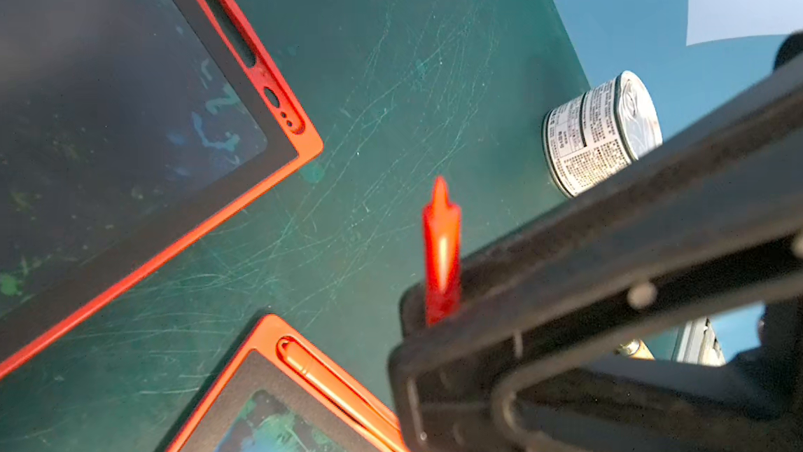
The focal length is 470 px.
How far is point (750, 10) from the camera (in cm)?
39.1
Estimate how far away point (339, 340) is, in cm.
20.2
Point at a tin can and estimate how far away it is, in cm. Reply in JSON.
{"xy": [603, 128], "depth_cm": 31.7}
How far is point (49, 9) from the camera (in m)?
0.147
